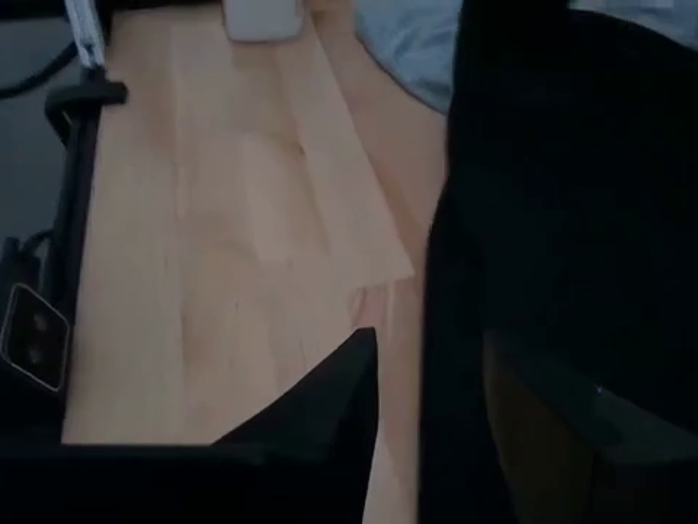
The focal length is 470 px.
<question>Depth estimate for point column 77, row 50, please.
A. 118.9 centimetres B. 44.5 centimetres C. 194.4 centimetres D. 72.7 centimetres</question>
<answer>B</answer>
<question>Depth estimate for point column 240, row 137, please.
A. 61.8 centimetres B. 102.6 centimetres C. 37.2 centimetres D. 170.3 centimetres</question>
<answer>C</answer>
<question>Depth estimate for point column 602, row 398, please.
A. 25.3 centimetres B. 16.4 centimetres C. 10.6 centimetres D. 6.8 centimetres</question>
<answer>D</answer>
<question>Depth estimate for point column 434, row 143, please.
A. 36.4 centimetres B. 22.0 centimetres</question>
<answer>A</answer>
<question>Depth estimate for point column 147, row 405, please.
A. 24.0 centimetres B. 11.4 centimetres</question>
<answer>A</answer>
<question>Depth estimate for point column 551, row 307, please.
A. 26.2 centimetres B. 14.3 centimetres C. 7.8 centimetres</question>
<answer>A</answer>
